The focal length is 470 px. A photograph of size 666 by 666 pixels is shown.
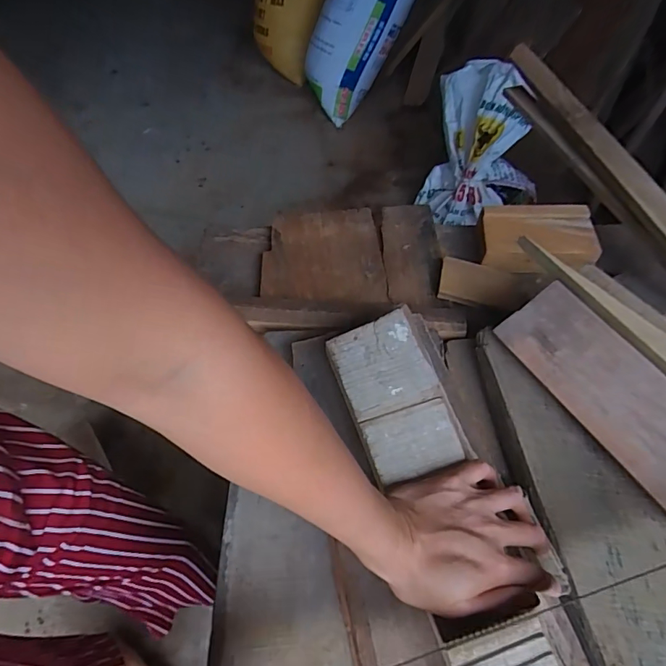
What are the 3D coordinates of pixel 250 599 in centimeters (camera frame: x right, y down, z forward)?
(-7.1, 22.9, 40.1)

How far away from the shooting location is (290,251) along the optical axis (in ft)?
2.138

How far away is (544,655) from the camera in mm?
323

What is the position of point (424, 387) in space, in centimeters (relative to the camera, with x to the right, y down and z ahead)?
(8.5, 5.1, 43.4)

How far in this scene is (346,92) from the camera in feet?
6.152

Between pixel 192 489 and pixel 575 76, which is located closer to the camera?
pixel 192 489

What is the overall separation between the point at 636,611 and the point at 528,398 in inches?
7.51

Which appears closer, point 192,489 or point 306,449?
point 306,449

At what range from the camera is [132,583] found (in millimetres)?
585

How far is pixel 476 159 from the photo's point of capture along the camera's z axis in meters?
1.401

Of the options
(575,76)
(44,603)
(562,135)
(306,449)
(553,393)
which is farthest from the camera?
(575,76)

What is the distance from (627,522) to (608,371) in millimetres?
135

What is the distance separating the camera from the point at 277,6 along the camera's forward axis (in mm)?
1967

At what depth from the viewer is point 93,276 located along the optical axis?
14.5cm

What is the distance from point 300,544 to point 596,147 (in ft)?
2.107

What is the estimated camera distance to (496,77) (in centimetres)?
133.9

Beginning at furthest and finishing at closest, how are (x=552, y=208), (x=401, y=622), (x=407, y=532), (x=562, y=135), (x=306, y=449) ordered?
(x=562, y=135) → (x=552, y=208) → (x=401, y=622) → (x=407, y=532) → (x=306, y=449)

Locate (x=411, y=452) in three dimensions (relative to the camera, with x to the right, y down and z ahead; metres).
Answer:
(0.068, 0.103, 0.404)

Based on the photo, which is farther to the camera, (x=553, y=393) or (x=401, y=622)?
(x=553, y=393)

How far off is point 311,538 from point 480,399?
0.734 ft

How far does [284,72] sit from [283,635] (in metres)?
2.239

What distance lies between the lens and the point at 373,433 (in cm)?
41.2

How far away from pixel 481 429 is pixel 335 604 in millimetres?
215
